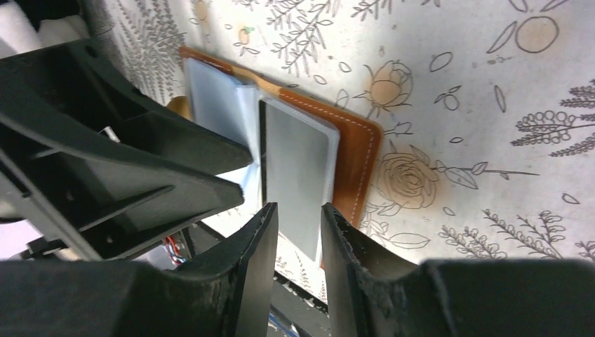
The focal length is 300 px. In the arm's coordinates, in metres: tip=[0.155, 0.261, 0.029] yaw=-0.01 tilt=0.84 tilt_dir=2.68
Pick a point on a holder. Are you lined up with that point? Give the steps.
Holder: pixel (359, 156)
Where the gripper would land if lowered straight down: (317, 197)
Offset right in the image ~ 0.018 m
Offset up in the image ~ 0.028 m
Image right, in the arm's axes = (cos(yaw), sin(yaw)) = (cos(-0.01), sin(-0.01)) = (1.000, -0.010)
Image up, in the arm's axes = (-sin(yaw), cos(yaw)) = (0.010, 1.000)
Move = offset right * image right + offset up * image up = 0.018 * (1.000, -0.010) + 0.028 * (0.010, 1.000) = (0.018, 0.028) m
Target = tip + move = (0.155, 0.261) + (0.018, 0.028) = (0.173, 0.289) m
Distance to move = sqrt(0.018**2 + 0.028**2) = 0.033 m
Lined up (within 0.02 m)? 0.033 >= 0.02, so no
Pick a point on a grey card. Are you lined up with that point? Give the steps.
Grey card: pixel (298, 172)
Where the gripper would land if lowered straight down: (317, 197)
Offset right in the image ~ -0.014 m
Offset up in the image ~ 0.010 m
Image right, in the arm's axes = (cos(yaw), sin(yaw)) = (cos(-0.01), sin(-0.01)) = (1.000, -0.010)
Image up, in the arm's axes = (-sin(yaw), cos(yaw)) = (0.010, 1.000)
Move = offset right * image right + offset up * image up = -0.014 * (1.000, -0.010) + 0.010 * (0.010, 1.000) = (-0.014, 0.010) m
Target = tip + move = (0.155, 0.261) + (-0.014, 0.010) = (0.141, 0.271) m
Distance to move = sqrt((-0.014)**2 + 0.010**2) = 0.017 m
Lined up (within 0.02 m)? 0.017 < 0.02, so yes
